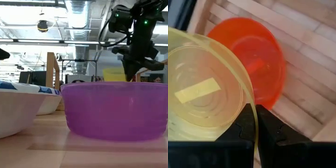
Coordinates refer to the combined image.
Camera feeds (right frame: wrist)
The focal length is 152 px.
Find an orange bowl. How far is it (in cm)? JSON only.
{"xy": [255, 59], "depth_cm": 20.1}
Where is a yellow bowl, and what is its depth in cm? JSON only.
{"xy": [169, 88], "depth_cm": 13.4}
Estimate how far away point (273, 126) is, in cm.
7.0
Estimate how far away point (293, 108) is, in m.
0.195
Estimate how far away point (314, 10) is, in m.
0.170
